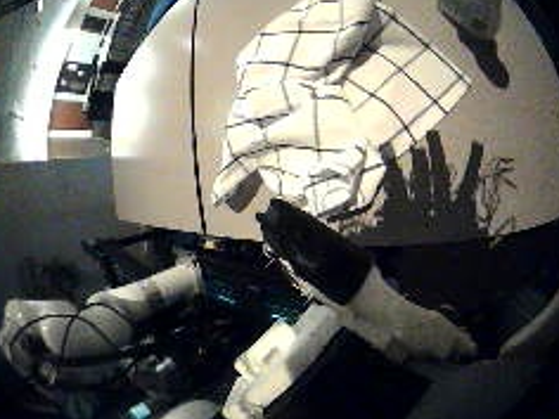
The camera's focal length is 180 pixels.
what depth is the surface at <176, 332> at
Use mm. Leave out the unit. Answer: 351
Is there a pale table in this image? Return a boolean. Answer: true
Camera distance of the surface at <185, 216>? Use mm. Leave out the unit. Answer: 386
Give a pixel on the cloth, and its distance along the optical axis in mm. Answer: <335, 100>, 145 mm
